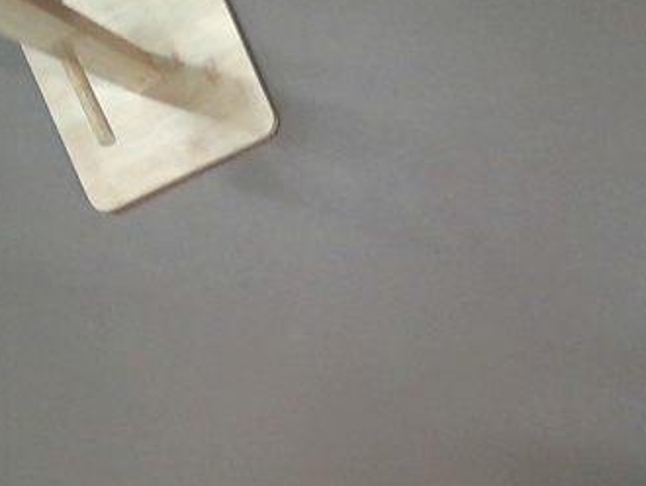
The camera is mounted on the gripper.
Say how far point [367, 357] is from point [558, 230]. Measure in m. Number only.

0.173

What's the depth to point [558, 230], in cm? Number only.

54.9

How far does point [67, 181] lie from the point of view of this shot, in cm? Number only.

63.0

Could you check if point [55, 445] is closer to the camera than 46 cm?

no

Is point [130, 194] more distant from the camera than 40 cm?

yes

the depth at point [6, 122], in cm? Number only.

64.1

